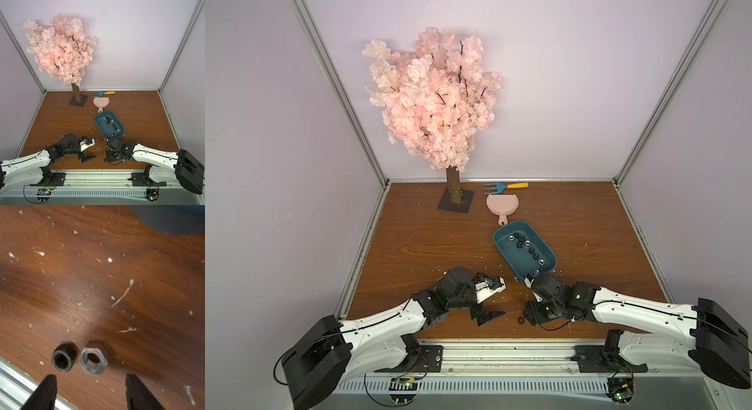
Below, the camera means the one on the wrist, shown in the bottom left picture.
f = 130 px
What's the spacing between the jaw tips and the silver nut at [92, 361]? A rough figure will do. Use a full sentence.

The silver nut at [92, 361] lies roughly 3 centimetres from the fingertips.

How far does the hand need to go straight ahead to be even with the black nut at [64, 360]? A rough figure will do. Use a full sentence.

Measured along the approach axis, the fingertips are short of the black nut at [64, 360] by 4 centimetres.

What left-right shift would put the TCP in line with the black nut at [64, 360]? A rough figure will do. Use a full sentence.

The left-right offset of the black nut at [64, 360] with respect to the end effector is 3 centimetres to the left.

